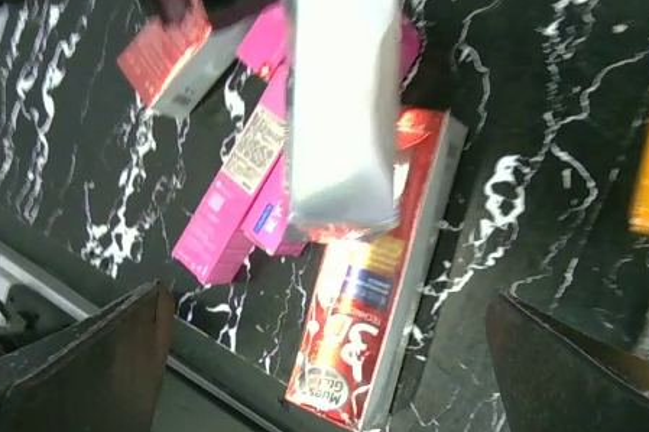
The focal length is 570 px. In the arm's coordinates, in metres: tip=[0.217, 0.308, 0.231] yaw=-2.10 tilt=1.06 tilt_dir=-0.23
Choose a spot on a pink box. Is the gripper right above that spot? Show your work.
Pink box: pixel (213, 249)
Where the gripper would land: (496, 300)
Error right in the picture ≈ -0.187 m
Error up in the picture ≈ 0.038 m
Picture right, in the arm's axes = (cos(yaw), sin(yaw)) = (cos(-2.10), sin(-2.10)) = (-0.505, -0.863)
Picture up, in the arm's axes = (-sin(yaw), cos(yaw)) = (0.863, -0.505)
Move = error right × picture right + error up × picture up = -0.187 × (-0.505, -0.863) + 0.038 × (0.863, -0.505) = (0.127, 0.142) m
Target = tip + move = (0.217, 0.308) + (0.127, 0.142) = (0.344, 0.450) m
Distance to move = √(0.127² + 0.142²) = 0.191 m
Lined up (within 0.02 m)? 0.191 ≥ 0.02, so no
